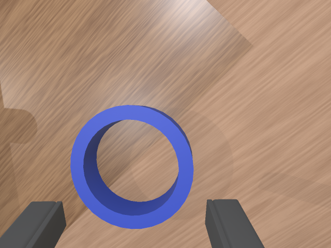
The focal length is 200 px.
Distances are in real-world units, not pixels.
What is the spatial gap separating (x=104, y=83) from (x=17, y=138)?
0.102 metres

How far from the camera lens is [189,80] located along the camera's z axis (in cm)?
17.1

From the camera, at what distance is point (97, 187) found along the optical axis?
0.567ft

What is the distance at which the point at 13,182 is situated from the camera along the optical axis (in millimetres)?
197

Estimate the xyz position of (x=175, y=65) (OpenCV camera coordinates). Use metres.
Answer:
(0.008, -0.049, 0.172)

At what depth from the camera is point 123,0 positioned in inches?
6.77

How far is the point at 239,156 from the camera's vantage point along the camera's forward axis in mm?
173

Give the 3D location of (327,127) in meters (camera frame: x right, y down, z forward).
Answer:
(0.127, 0.003, 0.164)

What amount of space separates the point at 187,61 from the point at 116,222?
143 mm

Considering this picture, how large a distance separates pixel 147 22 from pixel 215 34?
0.189ft

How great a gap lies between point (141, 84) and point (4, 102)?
13.4 centimetres

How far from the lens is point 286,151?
6.63 inches

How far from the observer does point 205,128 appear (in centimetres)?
17.4

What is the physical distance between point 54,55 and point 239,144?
0.591 ft

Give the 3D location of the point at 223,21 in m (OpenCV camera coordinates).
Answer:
(0.046, -0.082, 0.165)

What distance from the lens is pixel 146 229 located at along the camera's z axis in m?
0.187

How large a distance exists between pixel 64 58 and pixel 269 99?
179 millimetres

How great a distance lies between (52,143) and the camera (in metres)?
0.189
